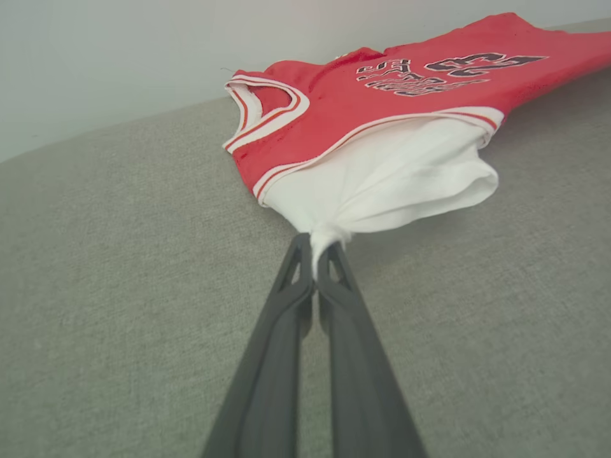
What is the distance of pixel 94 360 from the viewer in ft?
0.588

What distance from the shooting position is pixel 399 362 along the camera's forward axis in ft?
0.505

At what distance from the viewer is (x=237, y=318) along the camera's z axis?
0.179 m

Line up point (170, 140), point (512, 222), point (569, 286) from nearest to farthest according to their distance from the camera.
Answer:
1. point (569, 286)
2. point (512, 222)
3. point (170, 140)

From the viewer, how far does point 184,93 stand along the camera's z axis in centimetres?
51.3

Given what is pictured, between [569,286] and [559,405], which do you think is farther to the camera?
[569,286]

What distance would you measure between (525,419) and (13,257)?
34.2 cm

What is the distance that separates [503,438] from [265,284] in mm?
140

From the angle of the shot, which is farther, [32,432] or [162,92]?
[162,92]

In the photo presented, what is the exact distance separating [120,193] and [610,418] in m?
0.343

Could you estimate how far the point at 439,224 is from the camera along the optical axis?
19.5 centimetres

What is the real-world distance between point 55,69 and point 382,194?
54.2 centimetres

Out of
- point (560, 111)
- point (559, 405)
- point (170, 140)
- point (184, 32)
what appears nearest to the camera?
point (559, 405)

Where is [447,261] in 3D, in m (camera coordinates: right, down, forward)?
(0.085, 0.019, 0.180)

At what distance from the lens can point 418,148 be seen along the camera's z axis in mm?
154

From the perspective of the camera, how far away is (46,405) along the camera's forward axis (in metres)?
0.170

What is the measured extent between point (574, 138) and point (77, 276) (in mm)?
378

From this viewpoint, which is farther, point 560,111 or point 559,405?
point 560,111

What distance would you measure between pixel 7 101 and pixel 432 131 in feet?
1.999

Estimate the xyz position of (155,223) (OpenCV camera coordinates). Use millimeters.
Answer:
(-108, -4, 235)

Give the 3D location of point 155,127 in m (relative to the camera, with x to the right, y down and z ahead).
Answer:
(-0.157, -0.108, 0.338)

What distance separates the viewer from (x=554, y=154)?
0.710ft

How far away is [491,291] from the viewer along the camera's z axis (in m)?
0.167
